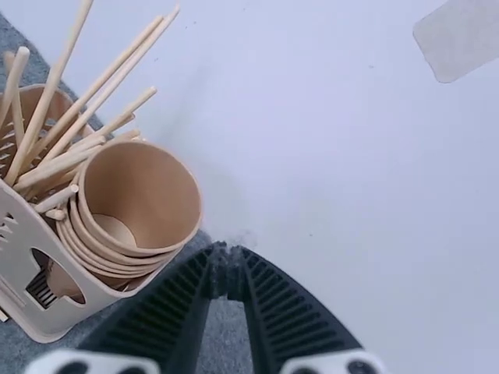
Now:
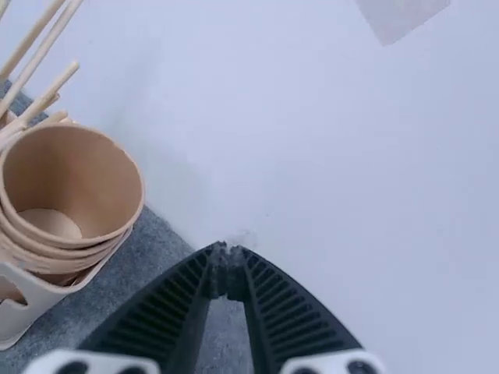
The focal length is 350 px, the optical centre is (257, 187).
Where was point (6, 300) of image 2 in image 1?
[64, 296]
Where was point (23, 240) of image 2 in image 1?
[91, 243]
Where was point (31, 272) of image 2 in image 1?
[91, 272]
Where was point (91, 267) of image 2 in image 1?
[144, 276]
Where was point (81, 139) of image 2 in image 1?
[150, 156]
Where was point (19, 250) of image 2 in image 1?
[86, 252]
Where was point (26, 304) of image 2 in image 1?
[84, 303]
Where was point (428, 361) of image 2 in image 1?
out of view
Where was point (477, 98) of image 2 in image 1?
out of view
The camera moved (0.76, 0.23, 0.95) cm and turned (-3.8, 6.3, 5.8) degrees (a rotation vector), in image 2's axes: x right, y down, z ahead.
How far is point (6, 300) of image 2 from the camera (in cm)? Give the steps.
Match in image 1: (64, 296)
Lens distortion: small
Without the rotation = (64, 296) rotated by (3.8, -6.3, -5.8) degrees = (27, 299)
Parallax in x = 27 - 6 = 21 px
Pixels from centre = 27 - 257 = -230 px
Depth = (focal length * move right - pixels from centre * move ahead) / parallax = (350 * 0.76 - (-230) * 0.95) / 21 = (266 - (-218.5)) / 21 = 484.5 / 21 = 23.1 cm
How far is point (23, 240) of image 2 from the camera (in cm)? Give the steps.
Match in image 1: (91, 243)
Lens distortion: small
Without the rotation = (91, 243) rotated by (3.8, -6.3, -5.8) degrees = (49, 241)
Parallax in x = 49 - 23 = 26 px
Pixels from centre = 49 - 257 = -208 px
Depth = (focal length * move right - pixels from centre * move ahead) / parallax = (350 * 0.76 - (-208) * 0.95) / 26 = (266 - (-197.6)) / 26 = 463.6 / 26 = 17.8 cm
